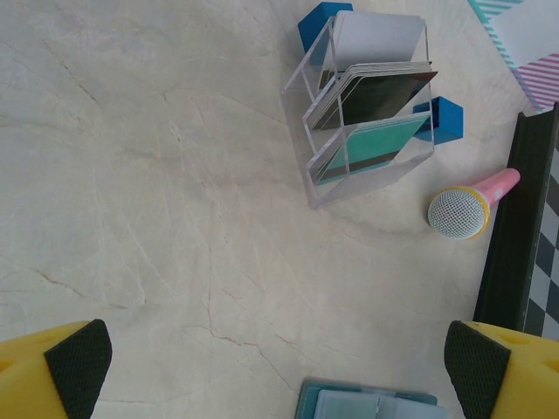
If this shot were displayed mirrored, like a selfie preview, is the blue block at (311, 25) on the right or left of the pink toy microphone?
right

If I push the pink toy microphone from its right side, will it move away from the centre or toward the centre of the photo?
toward the centre

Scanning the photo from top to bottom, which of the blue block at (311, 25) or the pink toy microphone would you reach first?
the blue block

